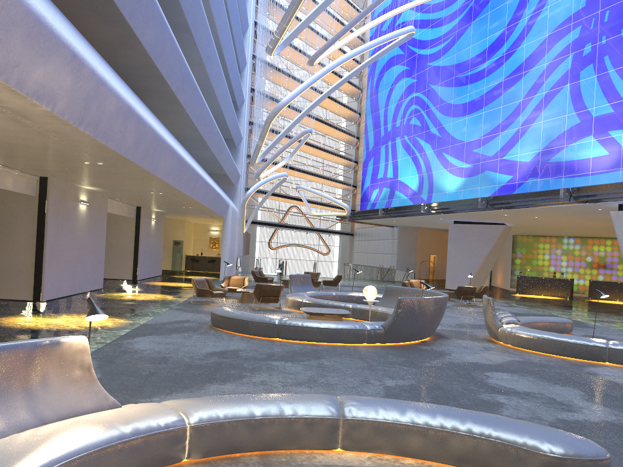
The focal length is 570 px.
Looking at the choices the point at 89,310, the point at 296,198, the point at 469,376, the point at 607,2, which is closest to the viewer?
the point at 89,310

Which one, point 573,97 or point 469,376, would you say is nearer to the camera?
point 469,376

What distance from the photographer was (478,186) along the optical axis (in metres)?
29.3

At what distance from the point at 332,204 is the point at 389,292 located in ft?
136

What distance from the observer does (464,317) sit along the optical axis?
17749mm

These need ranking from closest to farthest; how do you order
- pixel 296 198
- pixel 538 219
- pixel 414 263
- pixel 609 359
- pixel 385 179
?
pixel 609 359
pixel 538 219
pixel 385 179
pixel 414 263
pixel 296 198

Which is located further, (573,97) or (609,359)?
(573,97)

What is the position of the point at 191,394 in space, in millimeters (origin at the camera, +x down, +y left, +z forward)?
(1927, 1442, 6760)

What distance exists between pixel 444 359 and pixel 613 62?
17.4m

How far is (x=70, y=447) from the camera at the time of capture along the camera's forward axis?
376 centimetres

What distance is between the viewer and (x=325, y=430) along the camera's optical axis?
4.96 m

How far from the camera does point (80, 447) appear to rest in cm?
380

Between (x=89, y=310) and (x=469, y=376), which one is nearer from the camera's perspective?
(x=89, y=310)

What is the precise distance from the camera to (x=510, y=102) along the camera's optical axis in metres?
27.4

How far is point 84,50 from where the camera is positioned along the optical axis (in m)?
8.10

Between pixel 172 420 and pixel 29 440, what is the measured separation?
1.08m

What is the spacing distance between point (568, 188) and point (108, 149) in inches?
681

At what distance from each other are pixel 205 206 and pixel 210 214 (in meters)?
6.21

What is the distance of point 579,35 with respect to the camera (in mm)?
23760

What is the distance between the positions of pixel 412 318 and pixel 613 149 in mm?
14741

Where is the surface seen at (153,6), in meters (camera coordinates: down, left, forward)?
(-4.64, 3.23, 11.82)

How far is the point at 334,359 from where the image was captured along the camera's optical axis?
9.52 meters

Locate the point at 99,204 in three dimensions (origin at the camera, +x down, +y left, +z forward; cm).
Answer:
(-102, 748, 2012)
